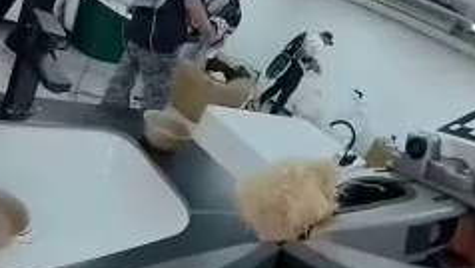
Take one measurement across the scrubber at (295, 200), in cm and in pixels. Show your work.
Real size ~ 5.4 cm
Endpoints: (236, 203), (337, 198)
Size in pixels = sqrt((337 - 236)**2 + (203 - 198)**2) = 101 px
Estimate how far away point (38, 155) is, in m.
0.41
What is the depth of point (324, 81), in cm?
488.5
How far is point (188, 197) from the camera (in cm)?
53.6
